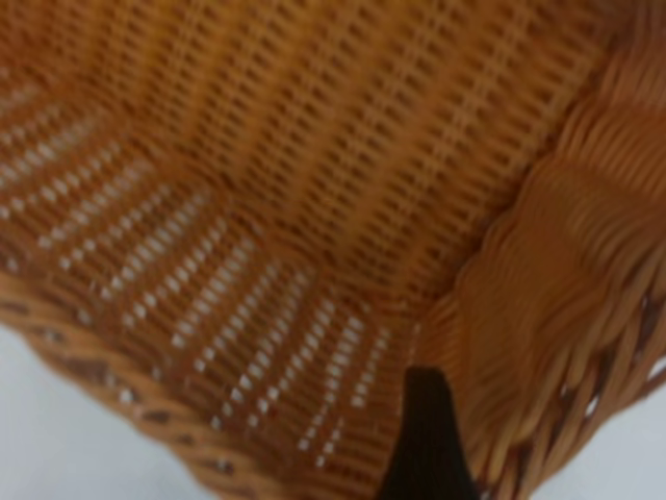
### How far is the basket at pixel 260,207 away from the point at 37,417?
Around 155 mm

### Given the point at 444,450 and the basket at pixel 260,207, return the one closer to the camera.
The point at 444,450

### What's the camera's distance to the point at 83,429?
Around 289 mm

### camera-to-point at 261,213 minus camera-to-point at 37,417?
Around -61 mm

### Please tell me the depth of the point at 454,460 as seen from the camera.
Around 93 mm

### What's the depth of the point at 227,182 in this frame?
Around 232 mm

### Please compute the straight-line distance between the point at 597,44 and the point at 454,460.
Around 145 mm

